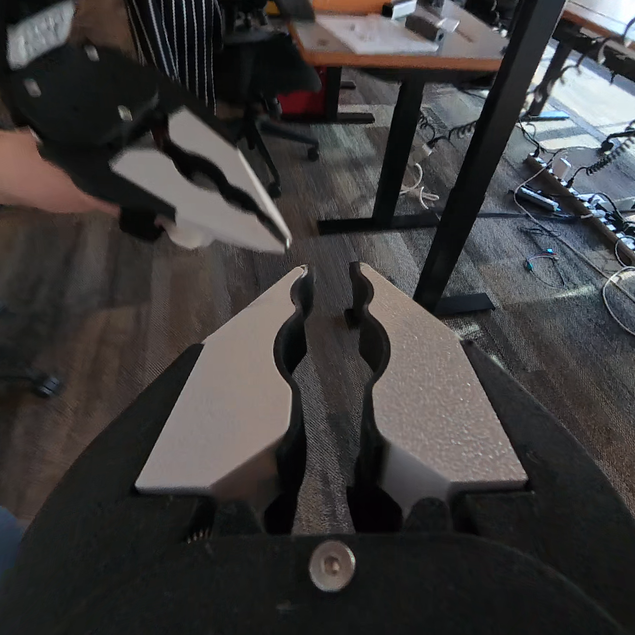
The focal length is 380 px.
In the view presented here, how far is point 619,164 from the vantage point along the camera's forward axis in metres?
2.151

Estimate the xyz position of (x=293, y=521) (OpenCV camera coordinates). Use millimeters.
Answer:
(-54, 495, 963)

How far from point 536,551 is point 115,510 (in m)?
0.064

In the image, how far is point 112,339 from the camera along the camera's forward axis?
1.259 meters

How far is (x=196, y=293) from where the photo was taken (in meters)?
1.390

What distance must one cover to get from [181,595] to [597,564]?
56 millimetres

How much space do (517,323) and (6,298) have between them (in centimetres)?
177.8

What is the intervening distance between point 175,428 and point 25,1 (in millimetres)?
204

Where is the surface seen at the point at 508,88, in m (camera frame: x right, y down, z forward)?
(0.399, -0.477, 0.752)

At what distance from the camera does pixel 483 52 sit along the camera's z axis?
1.137 meters

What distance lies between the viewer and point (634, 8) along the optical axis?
185.0 centimetres

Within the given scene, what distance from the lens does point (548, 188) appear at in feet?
6.368

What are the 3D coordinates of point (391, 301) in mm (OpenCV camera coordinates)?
(22, -5, 109)

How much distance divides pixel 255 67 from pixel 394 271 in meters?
0.941

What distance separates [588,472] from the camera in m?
0.064

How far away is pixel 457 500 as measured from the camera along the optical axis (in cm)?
6.3

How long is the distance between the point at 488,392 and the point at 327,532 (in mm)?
1013

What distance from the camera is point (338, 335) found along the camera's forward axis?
1301 mm
